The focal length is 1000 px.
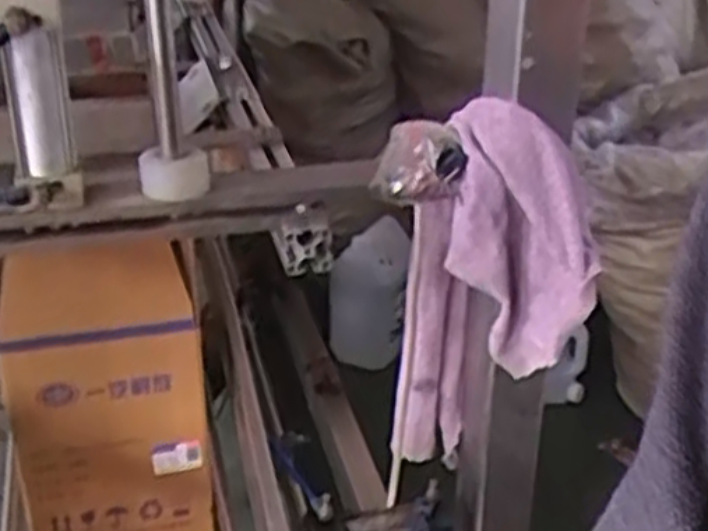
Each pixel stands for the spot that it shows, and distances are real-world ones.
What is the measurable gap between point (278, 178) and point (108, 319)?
1.251 feet

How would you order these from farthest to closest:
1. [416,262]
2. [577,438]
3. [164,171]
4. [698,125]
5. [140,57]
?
[698,125]
[577,438]
[140,57]
[416,262]
[164,171]

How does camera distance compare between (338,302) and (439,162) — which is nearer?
(439,162)

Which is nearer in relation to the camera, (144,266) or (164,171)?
(164,171)

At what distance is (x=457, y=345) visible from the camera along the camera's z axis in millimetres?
1002

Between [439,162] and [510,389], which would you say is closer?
[439,162]

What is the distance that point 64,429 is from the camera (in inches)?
45.96

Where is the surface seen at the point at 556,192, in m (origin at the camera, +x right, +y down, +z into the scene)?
(0.170, -0.062, 0.834)

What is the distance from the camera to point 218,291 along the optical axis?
50.01 inches

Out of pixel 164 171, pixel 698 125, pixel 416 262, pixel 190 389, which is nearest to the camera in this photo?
pixel 164 171

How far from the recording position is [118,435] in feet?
3.920

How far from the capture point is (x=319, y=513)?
1.003m

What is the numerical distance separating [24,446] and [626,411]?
1361mm

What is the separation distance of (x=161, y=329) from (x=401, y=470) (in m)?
0.324

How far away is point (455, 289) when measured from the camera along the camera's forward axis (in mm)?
971

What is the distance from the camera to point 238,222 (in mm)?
807

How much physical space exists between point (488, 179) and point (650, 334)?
57.71 inches

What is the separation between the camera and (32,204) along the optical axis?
0.763 meters

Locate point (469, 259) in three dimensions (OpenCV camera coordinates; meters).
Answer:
(0.098, -0.005, 0.845)

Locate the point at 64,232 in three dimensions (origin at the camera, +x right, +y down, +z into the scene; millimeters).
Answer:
(-226, -26, 786)

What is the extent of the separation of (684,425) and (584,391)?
6.227 feet

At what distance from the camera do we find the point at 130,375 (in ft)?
3.817

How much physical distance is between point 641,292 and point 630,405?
25.6 centimetres
